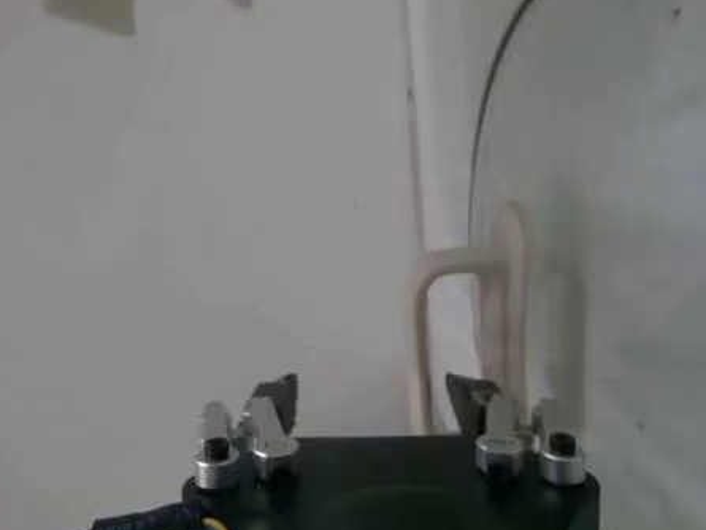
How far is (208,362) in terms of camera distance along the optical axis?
1.915ft

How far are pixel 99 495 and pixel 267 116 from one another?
0.484 metres

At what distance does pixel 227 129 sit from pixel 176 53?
0.087 metres

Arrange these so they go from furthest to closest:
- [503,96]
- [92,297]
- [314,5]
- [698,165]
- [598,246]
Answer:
[92,297], [314,5], [503,96], [598,246], [698,165]

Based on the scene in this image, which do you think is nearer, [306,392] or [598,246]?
[598,246]

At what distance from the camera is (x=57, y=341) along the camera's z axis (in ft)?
1.864

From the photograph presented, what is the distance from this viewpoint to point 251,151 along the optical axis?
1.761 ft

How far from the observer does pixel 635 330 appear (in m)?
0.173

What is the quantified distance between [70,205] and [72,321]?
0.417 ft

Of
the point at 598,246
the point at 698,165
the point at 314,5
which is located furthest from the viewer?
the point at 314,5

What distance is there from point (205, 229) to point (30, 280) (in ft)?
0.647

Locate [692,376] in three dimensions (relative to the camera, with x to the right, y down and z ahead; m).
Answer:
(0.096, 0.032, 0.148)

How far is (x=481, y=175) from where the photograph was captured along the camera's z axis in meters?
0.309

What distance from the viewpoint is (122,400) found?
23.14 inches

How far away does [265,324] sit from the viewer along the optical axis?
57.8cm

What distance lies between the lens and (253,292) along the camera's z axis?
56.9 centimetres

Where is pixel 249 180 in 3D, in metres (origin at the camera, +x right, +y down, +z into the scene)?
(-0.108, -0.088, 0.543)

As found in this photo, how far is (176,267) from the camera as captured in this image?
0.559 metres

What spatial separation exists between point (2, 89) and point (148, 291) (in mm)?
244

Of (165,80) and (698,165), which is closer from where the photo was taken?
(698,165)

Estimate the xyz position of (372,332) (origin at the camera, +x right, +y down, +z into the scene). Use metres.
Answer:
(0.021, 0.076, 0.586)

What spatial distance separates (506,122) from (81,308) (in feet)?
1.621

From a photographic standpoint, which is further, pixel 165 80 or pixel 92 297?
pixel 92 297
